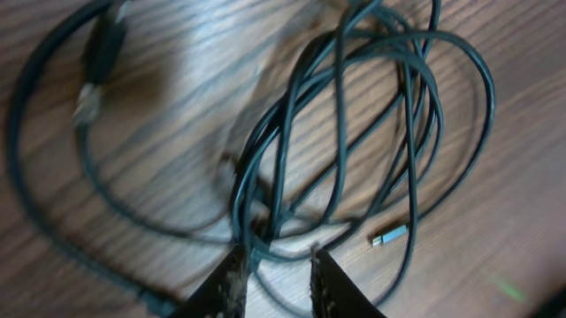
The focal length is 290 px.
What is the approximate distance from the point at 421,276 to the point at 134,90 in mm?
272

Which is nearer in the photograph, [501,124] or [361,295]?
[361,295]

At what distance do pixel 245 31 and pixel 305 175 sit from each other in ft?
0.279

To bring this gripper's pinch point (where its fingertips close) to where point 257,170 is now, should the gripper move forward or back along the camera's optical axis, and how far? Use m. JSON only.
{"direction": "forward", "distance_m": 0.062}

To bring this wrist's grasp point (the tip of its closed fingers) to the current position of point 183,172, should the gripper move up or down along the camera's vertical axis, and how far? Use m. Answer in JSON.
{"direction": "up", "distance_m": 0.027}

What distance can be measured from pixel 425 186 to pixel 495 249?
159mm

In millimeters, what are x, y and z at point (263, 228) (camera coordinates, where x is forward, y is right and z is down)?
(171, -12, 41)

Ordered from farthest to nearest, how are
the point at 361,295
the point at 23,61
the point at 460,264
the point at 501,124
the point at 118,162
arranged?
the point at 460,264
the point at 501,124
the point at 118,162
the point at 23,61
the point at 361,295

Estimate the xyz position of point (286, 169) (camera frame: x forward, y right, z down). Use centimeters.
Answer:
(16.5, 0.2, 0.6)

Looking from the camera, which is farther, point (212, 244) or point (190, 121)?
point (212, 244)

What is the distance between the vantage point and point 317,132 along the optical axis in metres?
0.165

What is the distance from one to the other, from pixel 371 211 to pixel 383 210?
1.1 cm

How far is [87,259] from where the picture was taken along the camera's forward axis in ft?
0.453

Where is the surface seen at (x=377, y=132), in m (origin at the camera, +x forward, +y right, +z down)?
(0.182, 0.059, -0.017)

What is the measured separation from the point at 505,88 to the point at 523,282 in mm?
287

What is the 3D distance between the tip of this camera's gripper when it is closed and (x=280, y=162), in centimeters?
6.4

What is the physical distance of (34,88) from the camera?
109 mm

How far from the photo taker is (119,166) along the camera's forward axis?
0.426ft

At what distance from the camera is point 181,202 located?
0.148 metres

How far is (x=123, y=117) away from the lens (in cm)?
12.4

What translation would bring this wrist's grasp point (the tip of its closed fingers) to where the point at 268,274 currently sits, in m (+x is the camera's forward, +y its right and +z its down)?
(0.092, -0.009, 0.041)

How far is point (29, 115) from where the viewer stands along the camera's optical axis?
111mm

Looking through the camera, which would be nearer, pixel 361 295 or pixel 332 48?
pixel 361 295

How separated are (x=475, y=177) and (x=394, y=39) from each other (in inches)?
6.19

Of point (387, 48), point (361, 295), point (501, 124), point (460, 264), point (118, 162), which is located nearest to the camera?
point (361, 295)

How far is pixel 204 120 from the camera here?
0.452 feet

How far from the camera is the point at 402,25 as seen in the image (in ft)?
0.524
